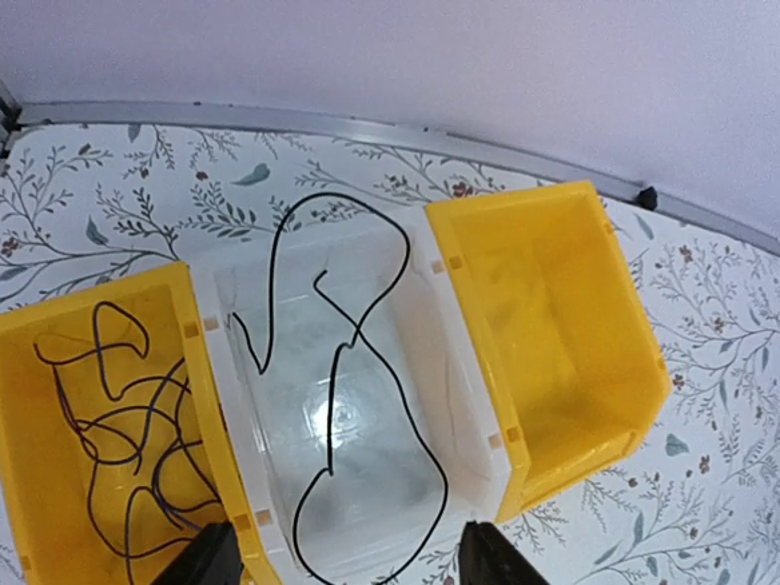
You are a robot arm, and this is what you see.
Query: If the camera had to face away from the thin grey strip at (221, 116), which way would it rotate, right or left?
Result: Right.
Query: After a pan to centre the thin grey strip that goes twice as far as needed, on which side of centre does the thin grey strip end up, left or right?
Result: Right.
